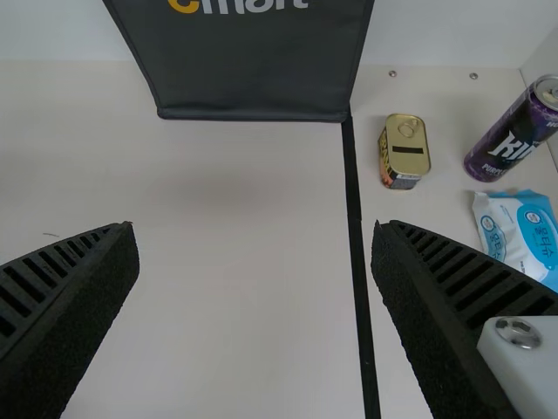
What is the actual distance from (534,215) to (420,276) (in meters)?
0.440

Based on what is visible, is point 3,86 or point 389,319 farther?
point 3,86

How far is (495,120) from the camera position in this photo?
1.817 ft

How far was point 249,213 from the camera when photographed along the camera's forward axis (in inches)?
18.55

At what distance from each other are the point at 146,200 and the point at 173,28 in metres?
0.223

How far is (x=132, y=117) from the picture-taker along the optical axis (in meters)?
0.536

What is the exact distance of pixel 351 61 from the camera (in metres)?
0.440

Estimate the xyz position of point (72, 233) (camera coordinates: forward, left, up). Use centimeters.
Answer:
(45.5, 27.7, -3.2)

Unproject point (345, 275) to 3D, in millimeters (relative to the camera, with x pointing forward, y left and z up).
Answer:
(439, -84, -84)

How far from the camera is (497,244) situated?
1.422ft

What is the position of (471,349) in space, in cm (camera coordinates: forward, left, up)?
(6.4, -3.6, -2.6)

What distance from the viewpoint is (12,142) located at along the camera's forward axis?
1.681 ft

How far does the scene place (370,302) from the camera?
425mm

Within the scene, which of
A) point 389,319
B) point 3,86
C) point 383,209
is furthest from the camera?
point 3,86

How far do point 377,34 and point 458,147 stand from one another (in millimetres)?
222

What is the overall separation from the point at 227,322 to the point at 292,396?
0.364ft

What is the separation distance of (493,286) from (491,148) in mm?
448

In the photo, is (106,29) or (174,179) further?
(106,29)

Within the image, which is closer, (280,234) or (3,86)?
(280,234)

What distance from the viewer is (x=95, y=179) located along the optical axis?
48.9 cm

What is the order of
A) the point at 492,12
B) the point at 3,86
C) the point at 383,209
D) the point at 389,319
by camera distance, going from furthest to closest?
the point at 3,86 → the point at 492,12 → the point at 383,209 → the point at 389,319

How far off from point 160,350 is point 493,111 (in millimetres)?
613

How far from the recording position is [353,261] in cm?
44.7
